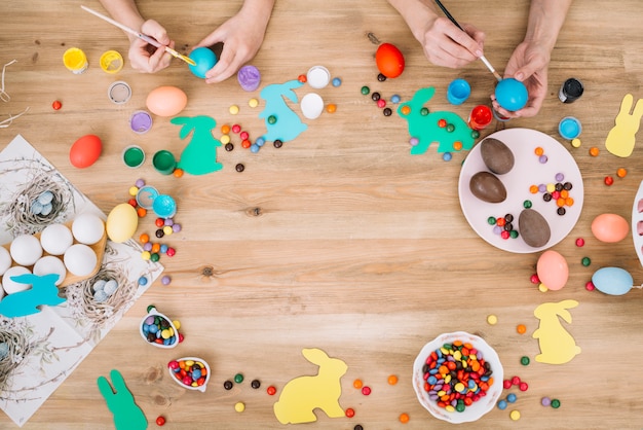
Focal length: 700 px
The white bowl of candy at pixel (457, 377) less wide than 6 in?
Yep
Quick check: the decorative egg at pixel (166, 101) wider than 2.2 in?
Nope
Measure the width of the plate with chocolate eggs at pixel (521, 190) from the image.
7.1 in
